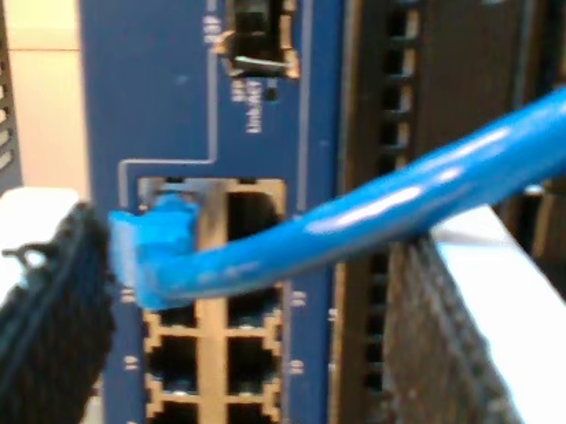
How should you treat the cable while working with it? Grip it by the connector at its end and move it straight in or out, without yanking or sharply bending the cord.
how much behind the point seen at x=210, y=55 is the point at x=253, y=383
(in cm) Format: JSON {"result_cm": 2.9}
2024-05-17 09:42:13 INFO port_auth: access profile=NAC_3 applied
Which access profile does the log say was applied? The log says access profile NAC_3 was applied.
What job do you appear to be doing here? Plugging in or unplugging a network cable
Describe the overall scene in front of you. A dark blue panel with two columns of network ports stands upright in the view, with dark vented equipment to its right. A thick blue cable runs from the right side to one of the upper ports. Your dark, textured gripper fingers show blurrily at the left and right edges.
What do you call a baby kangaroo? A joey
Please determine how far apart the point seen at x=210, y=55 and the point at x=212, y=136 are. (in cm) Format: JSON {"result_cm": 1.4}
